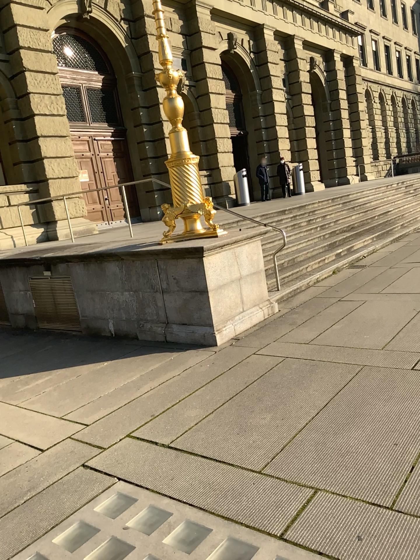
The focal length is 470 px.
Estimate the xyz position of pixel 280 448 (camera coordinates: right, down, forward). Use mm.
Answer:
(433, 1065, 2840)

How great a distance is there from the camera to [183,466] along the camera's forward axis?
2.83 metres

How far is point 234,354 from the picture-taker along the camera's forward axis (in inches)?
183

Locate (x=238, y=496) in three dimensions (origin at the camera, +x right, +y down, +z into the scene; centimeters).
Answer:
(16, 118, 246)

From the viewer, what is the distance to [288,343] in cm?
472

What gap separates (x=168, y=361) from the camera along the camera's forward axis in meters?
4.78

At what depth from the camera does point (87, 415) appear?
3.76 m

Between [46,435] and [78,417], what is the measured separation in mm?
300

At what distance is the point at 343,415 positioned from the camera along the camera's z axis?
122 inches

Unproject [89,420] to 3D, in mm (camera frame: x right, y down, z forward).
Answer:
(-941, 1153, 3672)

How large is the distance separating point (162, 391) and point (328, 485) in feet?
6.33

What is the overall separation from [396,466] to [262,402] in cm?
120

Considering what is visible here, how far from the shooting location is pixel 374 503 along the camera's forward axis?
7.29ft

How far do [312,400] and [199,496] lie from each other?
1.23 meters

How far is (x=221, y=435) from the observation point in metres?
3.12

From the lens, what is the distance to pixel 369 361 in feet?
13.1
